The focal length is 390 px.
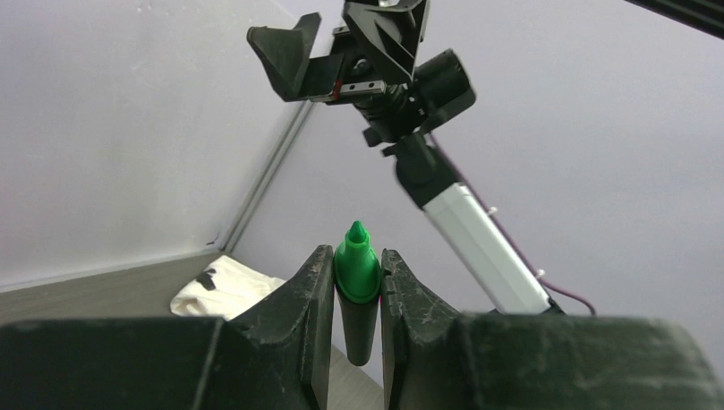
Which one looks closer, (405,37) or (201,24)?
(405,37)

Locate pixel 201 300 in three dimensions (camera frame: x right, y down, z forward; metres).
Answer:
(-0.306, 0.182, 0.734)

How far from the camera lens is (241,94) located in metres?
0.772

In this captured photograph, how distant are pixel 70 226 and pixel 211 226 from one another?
34.7 centimetres

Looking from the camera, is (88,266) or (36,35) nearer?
(36,35)

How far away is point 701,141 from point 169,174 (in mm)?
973

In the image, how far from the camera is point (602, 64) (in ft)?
2.396

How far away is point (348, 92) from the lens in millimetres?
363

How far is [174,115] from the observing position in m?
0.669

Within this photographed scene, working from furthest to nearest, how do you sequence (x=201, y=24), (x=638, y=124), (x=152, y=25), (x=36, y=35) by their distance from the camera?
(x=638, y=124), (x=201, y=24), (x=152, y=25), (x=36, y=35)

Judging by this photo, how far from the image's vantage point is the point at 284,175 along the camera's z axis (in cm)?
99.0

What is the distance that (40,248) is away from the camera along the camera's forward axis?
1.973 ft

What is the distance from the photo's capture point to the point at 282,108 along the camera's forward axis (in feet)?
2.997

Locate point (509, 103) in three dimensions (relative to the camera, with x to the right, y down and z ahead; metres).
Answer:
(0.303, -0.209, 0.793)

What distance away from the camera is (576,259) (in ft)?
2.478

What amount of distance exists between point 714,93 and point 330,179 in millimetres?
755

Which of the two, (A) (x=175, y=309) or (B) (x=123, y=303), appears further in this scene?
(A) (x=175, y=309)

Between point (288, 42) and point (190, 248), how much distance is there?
27.92 inches

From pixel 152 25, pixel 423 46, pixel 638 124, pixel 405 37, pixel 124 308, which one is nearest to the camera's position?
pixel 405 37

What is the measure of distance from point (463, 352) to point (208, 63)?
2.417 ft

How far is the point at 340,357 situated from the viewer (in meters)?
0.875

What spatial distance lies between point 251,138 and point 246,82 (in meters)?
0.147

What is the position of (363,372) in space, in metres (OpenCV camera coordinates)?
(0.004, 0.382, 0.874)
